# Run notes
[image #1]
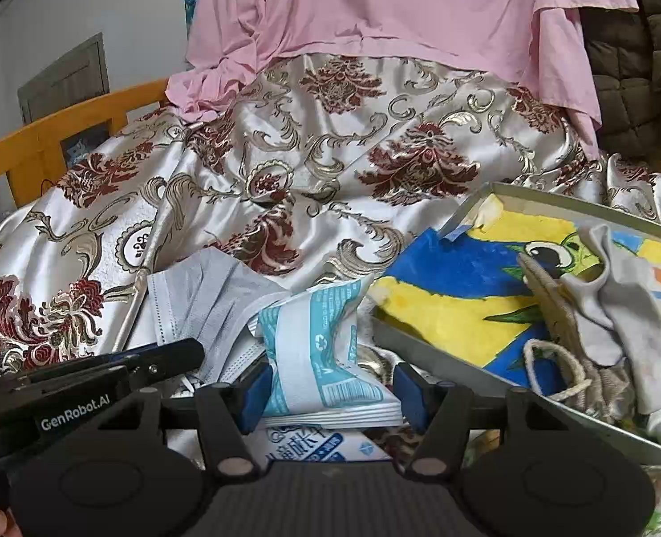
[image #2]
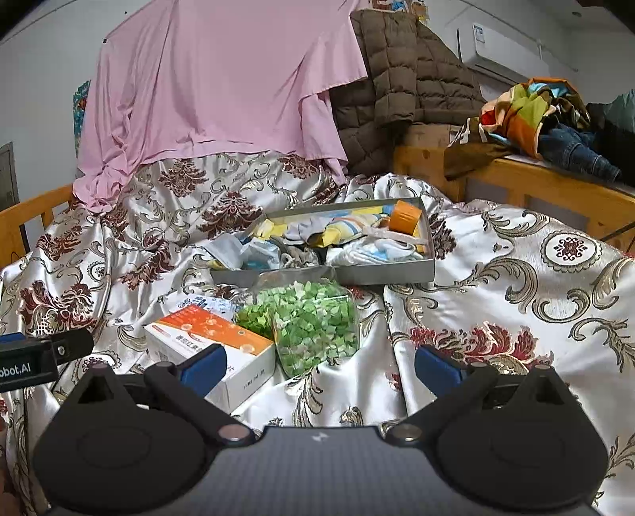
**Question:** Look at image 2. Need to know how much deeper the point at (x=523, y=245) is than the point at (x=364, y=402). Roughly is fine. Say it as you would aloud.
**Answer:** three inches

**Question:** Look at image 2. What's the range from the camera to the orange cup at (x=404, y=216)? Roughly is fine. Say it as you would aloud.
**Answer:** sixteen inches

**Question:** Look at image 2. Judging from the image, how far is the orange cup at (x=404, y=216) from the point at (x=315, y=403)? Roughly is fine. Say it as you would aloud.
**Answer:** eleven inches

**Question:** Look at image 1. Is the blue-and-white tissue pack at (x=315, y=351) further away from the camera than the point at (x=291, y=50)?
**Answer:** no

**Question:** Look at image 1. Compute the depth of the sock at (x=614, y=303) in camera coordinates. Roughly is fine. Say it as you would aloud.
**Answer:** six inches

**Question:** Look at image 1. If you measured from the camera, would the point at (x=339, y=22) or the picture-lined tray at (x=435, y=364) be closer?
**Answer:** the picture-lined tray at (x=435, y=364)

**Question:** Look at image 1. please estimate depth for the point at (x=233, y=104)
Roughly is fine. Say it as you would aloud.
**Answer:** twenty-two inches

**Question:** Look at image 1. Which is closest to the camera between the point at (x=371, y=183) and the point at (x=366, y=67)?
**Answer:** the point at (x=371, y=183)

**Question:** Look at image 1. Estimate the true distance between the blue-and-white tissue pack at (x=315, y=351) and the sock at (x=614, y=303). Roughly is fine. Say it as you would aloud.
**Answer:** seven inches

